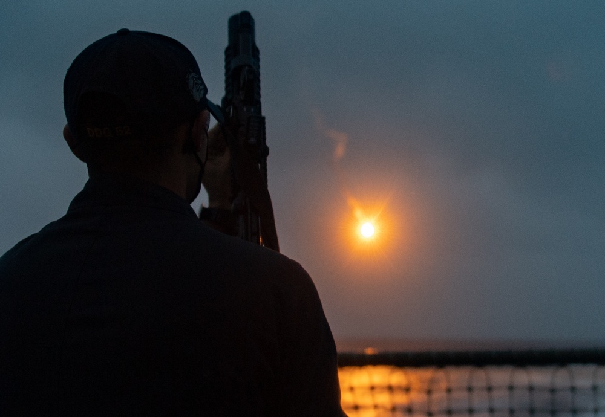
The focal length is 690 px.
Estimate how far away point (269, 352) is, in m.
0.858
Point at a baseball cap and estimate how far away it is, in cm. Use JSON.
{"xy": [137, 83], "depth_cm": 92.2}
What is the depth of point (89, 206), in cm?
91.3
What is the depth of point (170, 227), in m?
0.879
